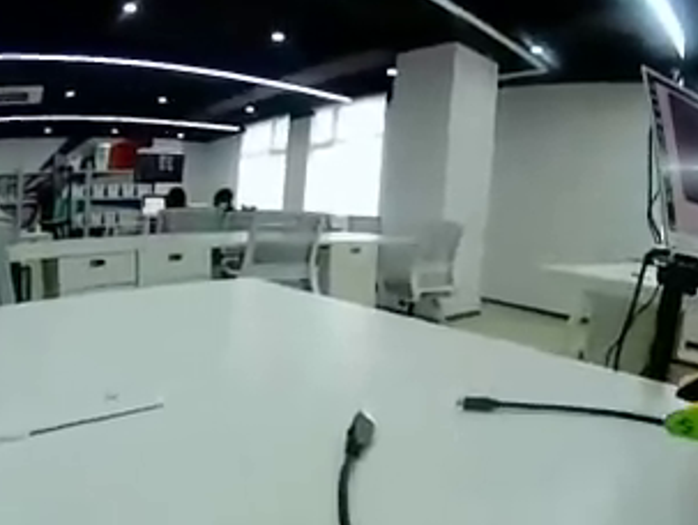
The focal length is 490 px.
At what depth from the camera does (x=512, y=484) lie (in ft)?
0.88

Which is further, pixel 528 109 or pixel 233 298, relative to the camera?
pixel 528 109

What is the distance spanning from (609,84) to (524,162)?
1310mm

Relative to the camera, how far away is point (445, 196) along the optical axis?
427.3 centimetres

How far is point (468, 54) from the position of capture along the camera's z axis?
426.8 centimetres

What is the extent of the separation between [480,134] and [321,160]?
2330 millimetres

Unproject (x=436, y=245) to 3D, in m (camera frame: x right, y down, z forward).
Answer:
(0.669, -0.137, 3.697)

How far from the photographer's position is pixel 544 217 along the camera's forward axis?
4.83 m

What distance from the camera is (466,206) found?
4.46 m

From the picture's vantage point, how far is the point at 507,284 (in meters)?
5.11

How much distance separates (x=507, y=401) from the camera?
0.41 meters

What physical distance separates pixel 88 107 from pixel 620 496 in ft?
23.38

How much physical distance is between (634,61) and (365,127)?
3.15 meters

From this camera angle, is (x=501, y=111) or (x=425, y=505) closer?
(x=425, y=505)

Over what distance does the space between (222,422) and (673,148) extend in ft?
1.94

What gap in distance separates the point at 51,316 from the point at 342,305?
50.3cm

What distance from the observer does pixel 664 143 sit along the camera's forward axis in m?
0.49

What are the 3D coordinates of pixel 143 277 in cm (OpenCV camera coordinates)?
(-100.3, 4.6, 222.5)

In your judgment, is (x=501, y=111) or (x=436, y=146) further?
(x=501, y=111)

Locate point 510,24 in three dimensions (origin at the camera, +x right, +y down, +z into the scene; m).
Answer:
(1.327, -2.165, 3.776)

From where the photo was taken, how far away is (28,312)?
71.1 cm

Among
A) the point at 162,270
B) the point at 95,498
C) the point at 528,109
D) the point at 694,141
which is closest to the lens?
the point at 95,498

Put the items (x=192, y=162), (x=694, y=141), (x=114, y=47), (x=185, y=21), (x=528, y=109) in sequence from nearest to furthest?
(x=694, y=141), (x=185, y=21), (x=114, y=47), (x=528, y=109), (x=192, y=162)
